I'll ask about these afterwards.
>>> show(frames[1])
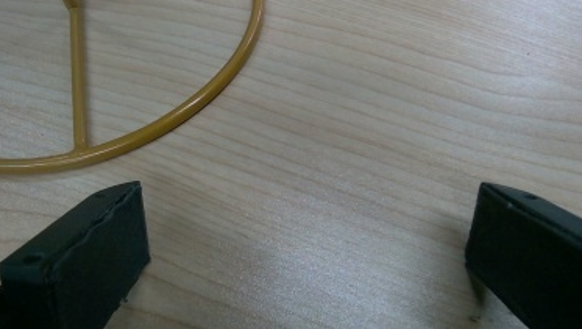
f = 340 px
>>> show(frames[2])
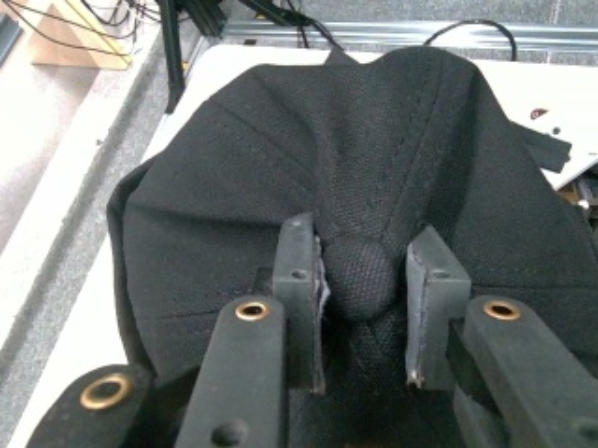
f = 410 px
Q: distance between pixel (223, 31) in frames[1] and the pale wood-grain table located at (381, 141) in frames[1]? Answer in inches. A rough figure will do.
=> About 4 inches, straight-line.
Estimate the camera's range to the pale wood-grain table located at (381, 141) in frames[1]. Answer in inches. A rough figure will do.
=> It's roughly 5 inches from the lens.
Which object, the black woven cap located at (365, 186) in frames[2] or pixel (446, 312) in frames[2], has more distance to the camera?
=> The black woven cap located at (365, 186) in frames[2] is deeper.
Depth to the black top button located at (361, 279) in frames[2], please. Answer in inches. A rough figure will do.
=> Roughly 4 inches.
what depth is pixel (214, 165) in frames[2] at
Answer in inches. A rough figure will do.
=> Approximately 6 inches.
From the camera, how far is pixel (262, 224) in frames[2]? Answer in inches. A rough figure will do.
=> Depth: 5 inches.
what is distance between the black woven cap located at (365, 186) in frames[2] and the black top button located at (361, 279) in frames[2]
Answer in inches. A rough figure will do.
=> Roughly 1 inch in a straight line.
